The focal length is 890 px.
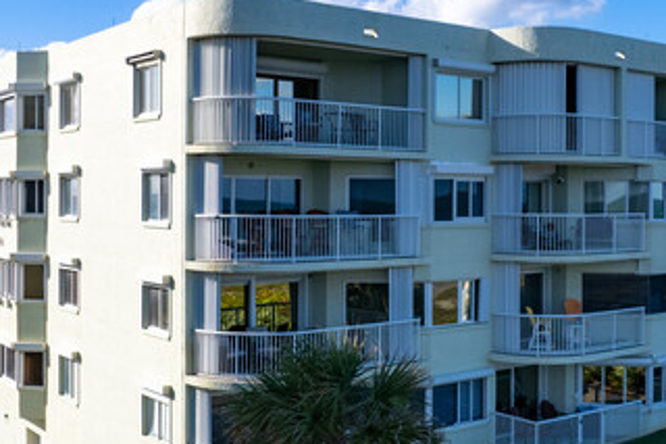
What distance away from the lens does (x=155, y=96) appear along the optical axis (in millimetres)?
20791

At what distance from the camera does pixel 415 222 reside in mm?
21022

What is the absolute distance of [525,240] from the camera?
75.5 feet

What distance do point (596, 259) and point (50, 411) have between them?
16308 mm

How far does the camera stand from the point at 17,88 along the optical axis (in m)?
26.7

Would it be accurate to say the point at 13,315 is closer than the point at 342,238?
No

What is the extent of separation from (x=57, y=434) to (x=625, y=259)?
17007 mm

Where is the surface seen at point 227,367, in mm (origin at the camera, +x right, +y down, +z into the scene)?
(-2208, 3087, 18836)

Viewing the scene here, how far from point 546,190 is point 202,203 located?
34.0 feet

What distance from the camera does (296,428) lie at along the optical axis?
45.3 feet

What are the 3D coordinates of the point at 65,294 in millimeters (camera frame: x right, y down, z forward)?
(-7516, 2070, 25539)

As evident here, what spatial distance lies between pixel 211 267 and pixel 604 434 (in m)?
12.0

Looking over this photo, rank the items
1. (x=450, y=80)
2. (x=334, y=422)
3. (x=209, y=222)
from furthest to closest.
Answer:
1. (x=450, y=80)
2. (x=209, y=222)
3. (x=334, y=422)

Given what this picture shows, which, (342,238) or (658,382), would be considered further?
(658,382)

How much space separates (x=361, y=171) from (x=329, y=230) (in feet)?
8.10

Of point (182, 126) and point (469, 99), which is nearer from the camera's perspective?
point (182, 126)

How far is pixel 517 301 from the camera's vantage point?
23.3 m

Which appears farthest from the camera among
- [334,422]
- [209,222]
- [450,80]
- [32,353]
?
[32,353]

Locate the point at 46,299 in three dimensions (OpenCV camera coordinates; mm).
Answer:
(-8450, 2299, 26866)

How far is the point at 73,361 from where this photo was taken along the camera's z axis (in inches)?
981

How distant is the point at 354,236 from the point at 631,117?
9613mm

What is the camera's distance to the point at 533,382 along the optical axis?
24.4 metres

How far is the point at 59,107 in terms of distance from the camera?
25863 millimetres
